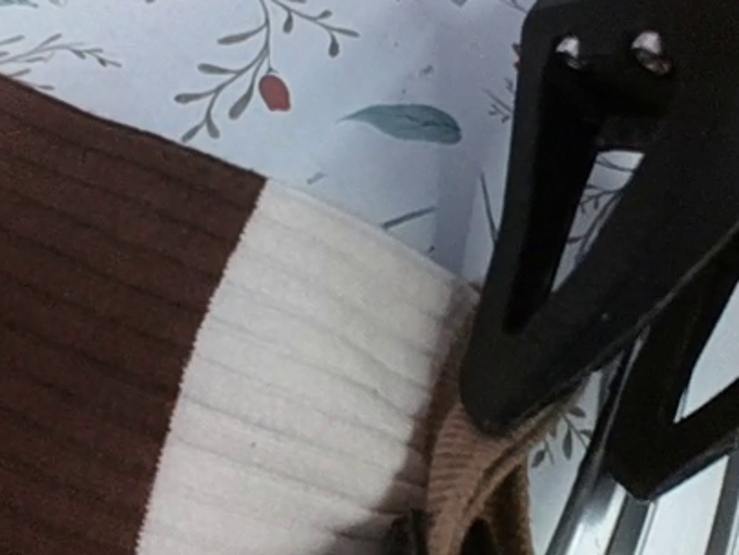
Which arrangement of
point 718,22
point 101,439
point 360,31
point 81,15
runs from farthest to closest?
point 360,31 > point 81,15 > point 101,439 > point 718,22

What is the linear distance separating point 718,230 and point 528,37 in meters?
0.054

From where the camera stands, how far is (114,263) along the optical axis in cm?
9.5

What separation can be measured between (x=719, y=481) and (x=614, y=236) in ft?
0.319

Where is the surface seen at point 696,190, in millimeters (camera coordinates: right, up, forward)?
(40, 10, 69)

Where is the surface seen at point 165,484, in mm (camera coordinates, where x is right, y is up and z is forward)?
(-30, -31, 86)

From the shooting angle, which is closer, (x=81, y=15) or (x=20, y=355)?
(x=20, y=355)

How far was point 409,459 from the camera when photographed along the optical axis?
100 mm

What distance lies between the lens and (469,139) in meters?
0.149

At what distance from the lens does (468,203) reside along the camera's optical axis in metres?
0.140

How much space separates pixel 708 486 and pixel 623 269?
0.302ft

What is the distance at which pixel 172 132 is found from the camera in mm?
120

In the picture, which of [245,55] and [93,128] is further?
[245,55]

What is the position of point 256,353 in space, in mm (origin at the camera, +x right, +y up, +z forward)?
(-18, -12, 98)

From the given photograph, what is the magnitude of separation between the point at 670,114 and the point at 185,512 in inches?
3.43

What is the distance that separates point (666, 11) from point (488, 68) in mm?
94

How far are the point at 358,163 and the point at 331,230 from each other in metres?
0.026

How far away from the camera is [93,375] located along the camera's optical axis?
0.088 m

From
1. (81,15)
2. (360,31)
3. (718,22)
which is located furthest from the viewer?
(360,31)

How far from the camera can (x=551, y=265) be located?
10.3 cm

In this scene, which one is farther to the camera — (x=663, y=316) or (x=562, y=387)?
(x=663, y=316)

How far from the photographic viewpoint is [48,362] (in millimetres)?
86

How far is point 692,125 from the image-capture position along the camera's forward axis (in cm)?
6.8
